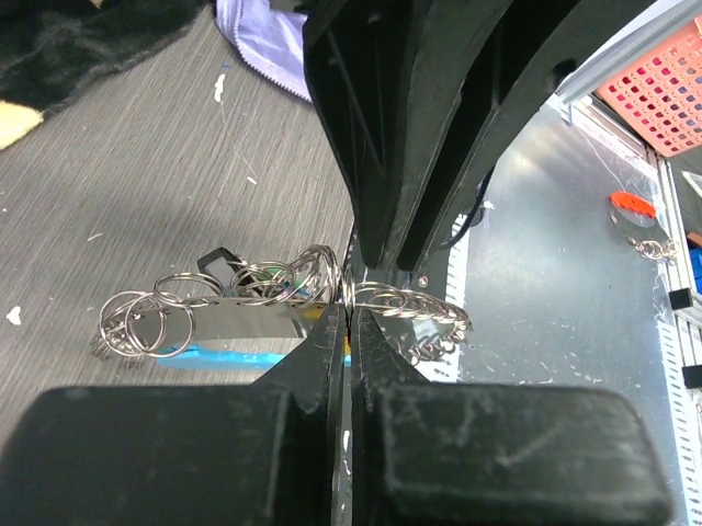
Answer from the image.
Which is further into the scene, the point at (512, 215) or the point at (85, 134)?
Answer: It would be the point at (512, 215).
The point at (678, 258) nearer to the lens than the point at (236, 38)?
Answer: no
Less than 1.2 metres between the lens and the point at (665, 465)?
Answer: yes
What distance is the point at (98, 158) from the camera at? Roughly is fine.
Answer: Approximately 0.30 metres.
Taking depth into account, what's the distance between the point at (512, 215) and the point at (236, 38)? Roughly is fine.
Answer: The distance is about 0.35 metres.
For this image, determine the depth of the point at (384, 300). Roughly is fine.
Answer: Estimated at 0.18 metres.
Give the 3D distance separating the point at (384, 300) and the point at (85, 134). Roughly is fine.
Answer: I'd say 0.26 metres.
